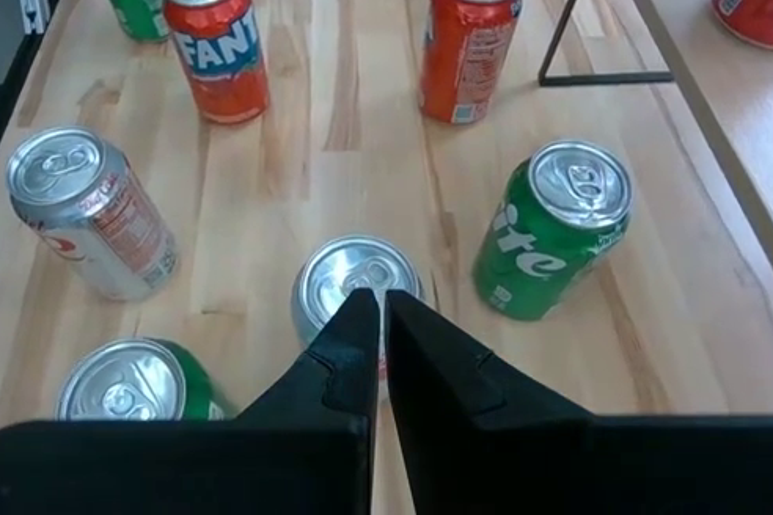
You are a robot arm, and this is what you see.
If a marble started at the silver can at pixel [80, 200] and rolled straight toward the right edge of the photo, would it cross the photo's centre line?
yes
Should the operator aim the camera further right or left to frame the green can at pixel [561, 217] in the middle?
right
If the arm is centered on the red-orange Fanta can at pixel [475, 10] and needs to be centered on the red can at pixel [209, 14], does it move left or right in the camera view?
left
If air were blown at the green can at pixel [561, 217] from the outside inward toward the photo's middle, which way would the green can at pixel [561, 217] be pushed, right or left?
left
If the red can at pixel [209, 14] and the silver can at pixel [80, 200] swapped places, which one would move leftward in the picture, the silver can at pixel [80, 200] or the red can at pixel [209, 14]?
the red can
